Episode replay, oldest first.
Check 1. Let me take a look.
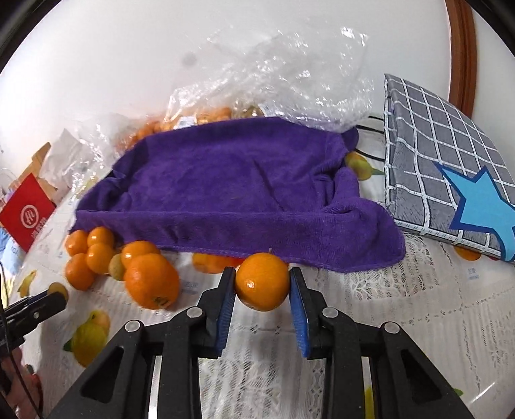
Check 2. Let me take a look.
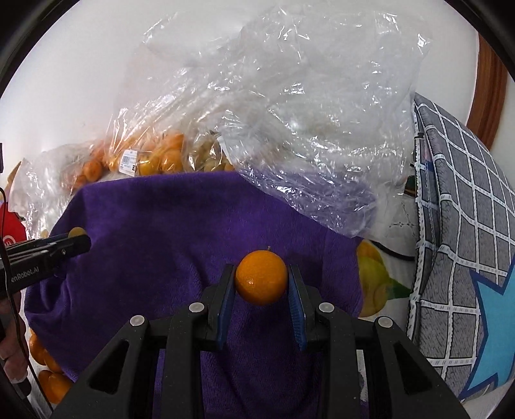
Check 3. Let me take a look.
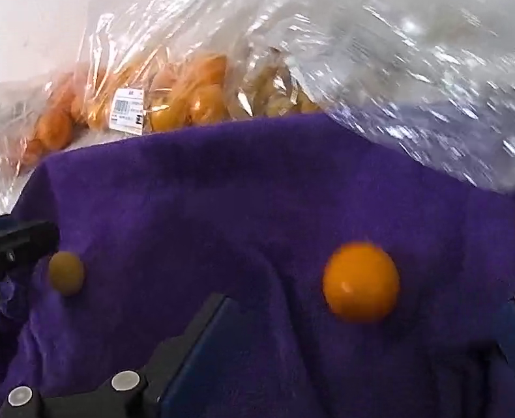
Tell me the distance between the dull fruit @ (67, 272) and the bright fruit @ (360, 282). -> about 18.4 centimetres
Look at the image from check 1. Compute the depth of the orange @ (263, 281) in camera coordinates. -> about 9.9 centimetres
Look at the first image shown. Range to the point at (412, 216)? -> about 13.8 centimetres
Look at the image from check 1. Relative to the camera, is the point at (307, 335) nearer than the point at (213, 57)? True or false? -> true
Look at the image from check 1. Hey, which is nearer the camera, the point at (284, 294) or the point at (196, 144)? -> the point at (284, 294)
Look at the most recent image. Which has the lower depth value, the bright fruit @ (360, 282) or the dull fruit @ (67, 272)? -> the bright fruit
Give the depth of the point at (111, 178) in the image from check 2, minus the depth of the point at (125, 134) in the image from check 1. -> -10.7 centimetres
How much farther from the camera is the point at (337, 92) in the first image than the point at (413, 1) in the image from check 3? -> 6.5 centimetres
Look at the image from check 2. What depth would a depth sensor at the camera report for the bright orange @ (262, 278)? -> about 10.2 centimetres
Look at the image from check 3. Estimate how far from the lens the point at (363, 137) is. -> about 19.4 centimetres
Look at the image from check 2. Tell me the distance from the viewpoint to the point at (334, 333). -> about 6.2 centimetres
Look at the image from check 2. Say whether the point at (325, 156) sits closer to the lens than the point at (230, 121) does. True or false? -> true
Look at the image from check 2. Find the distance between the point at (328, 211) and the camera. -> about 12.9 centimetres
